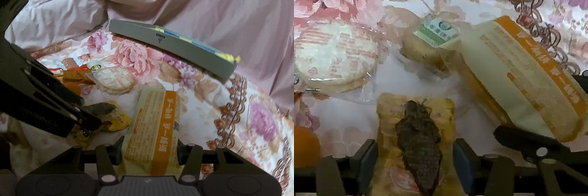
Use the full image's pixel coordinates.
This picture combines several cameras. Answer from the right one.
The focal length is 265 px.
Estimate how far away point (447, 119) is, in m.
0.169
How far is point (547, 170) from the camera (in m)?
0.082
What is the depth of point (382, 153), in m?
0.154
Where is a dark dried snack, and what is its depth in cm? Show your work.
Location: (418, 149)
Edge pixels: (402, 156), (440, 143)
Size in the image = √((440 - 402)² + (156 - 143)²) = 40 px
True size ≈ 2.4 cm
Distance from the camera = focal length × true size / size in the image = 265 × 2.4 / 40 = 15.9 cm
